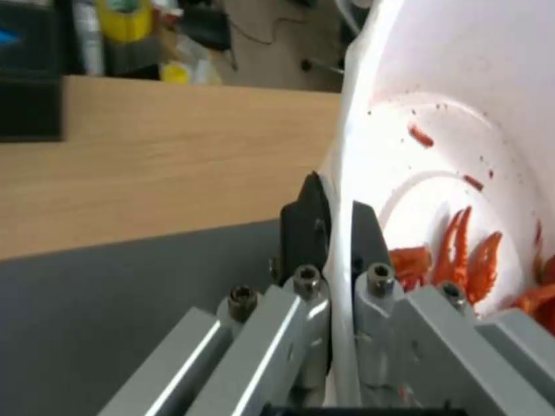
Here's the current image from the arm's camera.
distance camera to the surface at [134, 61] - 33.2 inches
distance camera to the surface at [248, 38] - 90.1 inches
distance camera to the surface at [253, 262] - 20.1 inches
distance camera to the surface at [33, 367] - 14.2 inches
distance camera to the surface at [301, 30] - 101.8 inches
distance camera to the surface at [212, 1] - 85.2 inches
